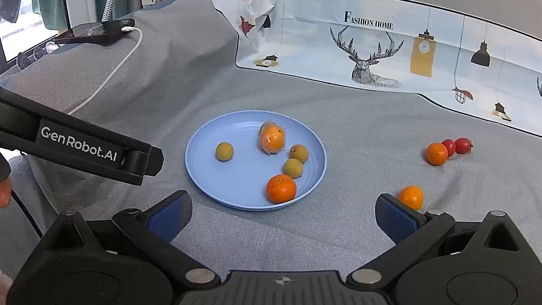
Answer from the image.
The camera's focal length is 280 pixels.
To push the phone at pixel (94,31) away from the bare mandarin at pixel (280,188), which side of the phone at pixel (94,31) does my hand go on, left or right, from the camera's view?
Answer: Right.
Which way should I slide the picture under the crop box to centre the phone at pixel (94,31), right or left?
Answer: Right.
